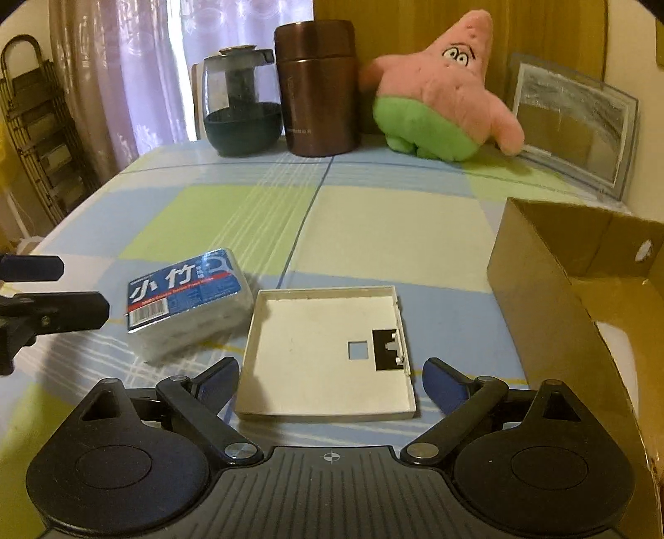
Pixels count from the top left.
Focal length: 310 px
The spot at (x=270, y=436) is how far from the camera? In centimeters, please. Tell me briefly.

The camera is separated from the spot at (x=270, y=436) by 13.4 cm.

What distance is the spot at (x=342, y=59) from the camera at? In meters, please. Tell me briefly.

The spot at (x=342, y=59) is at a depth of 0.313 m.

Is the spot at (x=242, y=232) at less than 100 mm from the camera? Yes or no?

No.

